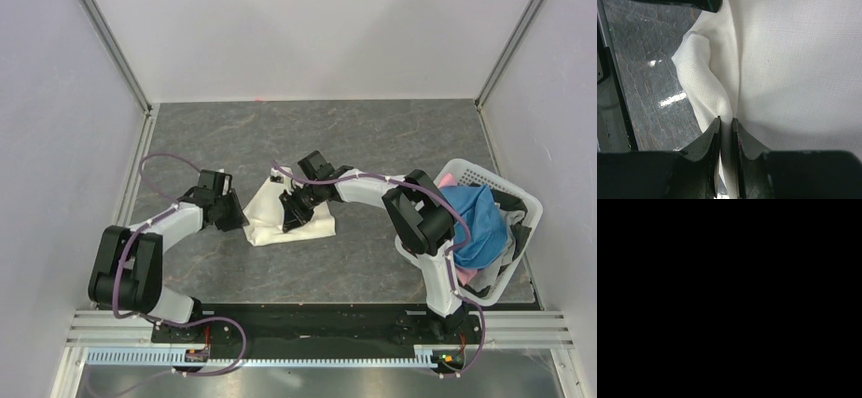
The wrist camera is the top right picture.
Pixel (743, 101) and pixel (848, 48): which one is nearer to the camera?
Pixel (848, 48) is the nearer one.
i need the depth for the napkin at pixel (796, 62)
The depth is 0.129 m.
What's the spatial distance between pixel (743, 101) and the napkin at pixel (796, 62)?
Close to 0.057 m.
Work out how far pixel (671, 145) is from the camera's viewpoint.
Around 0.220 m.
